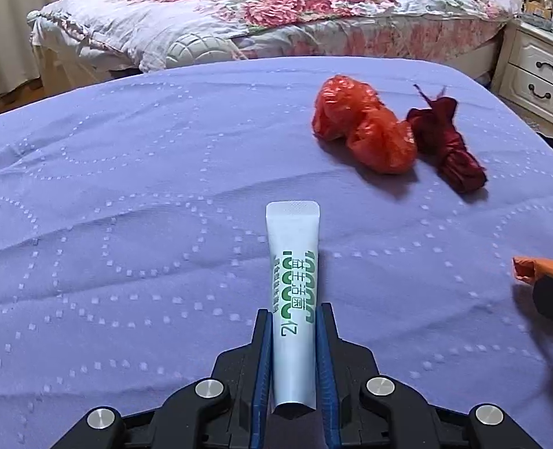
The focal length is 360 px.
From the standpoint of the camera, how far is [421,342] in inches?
5.18

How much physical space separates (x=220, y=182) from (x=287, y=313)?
0.110 metres

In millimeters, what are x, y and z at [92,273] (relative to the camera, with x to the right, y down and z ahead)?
(-92, 24, 159)

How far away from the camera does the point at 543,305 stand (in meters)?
0.115

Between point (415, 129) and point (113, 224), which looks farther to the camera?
point (415, 129)

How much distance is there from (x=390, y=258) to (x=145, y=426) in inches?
5.12

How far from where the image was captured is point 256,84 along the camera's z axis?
0.300 meters

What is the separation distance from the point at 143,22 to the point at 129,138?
378 millimetres

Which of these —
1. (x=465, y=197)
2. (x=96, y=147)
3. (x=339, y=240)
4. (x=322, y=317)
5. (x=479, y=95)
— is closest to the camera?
(x=322, y=317)

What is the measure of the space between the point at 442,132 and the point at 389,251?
0.315 feet

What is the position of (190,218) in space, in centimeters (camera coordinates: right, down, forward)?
(-4.5, -0.3, 18.4)

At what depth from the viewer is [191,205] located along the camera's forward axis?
0.629 feet

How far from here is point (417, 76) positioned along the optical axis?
1.062 ft

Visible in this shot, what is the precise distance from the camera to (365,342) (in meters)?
0.133

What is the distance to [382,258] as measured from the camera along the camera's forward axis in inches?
6.41

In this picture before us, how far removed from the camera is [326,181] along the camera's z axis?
7.99 inches

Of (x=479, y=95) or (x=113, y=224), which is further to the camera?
(x=479, y=95)

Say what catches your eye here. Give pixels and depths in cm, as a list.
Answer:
- tube (293, 301): 11.9 cm
